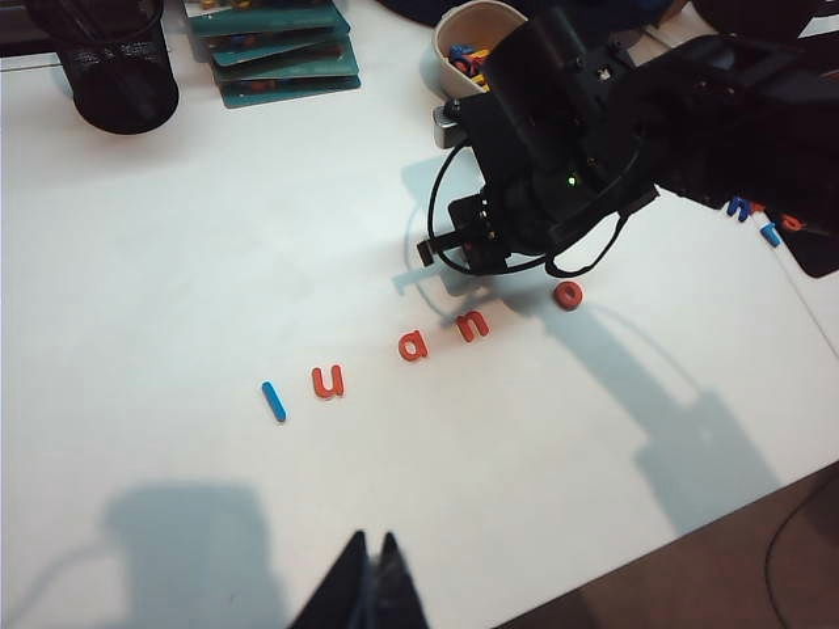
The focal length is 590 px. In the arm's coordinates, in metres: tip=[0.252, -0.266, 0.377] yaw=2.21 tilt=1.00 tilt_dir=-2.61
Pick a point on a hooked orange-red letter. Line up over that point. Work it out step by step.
Hooked orange-red letter: pixel (321, 392)
Where the gripper would land: (321, 609)
Offset right in the picture ~ -0.016 m
Offset up in the picture ~ 0.146 m
Picture right, in the arm's axes = (cos(yaw), sin(yaw)) = (cos(2.21), sin(2.21)) = (-0.597, 0.803)
Picture up, in the arm's axes = (-sin(yaw), cos(yaw)) = (-0.803, -0.597)
Move = offset right * picture right + offset up * picture up = -0.016 * (-0.597, 0.803) + 0.146 * (-0.803, -0.597) = (-0.108, -0.100) m
Goal = tip + move = (0.252, -0.266) + (-0.108, -0.100) = (0.144, -0.366) m
Length of the move = sqrt((-0.108)**2 + (-0.100)**2) = 0.147 m
Already lined up (within 0.02 m)? 0.147 >= 0.02, so no
